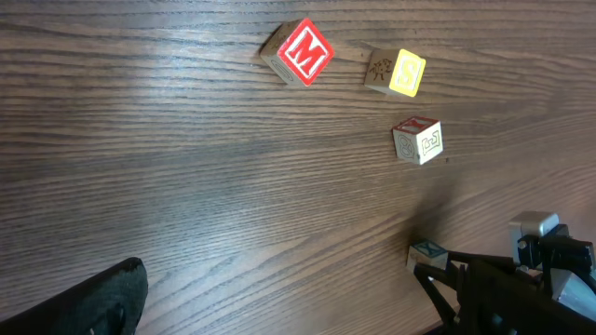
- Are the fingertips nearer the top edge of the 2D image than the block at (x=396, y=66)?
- no
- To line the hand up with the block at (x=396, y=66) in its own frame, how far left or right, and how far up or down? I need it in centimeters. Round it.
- right by 7 centimeters and up by 4 centimeters
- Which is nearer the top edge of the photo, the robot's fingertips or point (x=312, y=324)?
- the robot's fingertips
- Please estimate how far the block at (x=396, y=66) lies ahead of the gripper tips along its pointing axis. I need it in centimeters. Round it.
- 16 centimeters
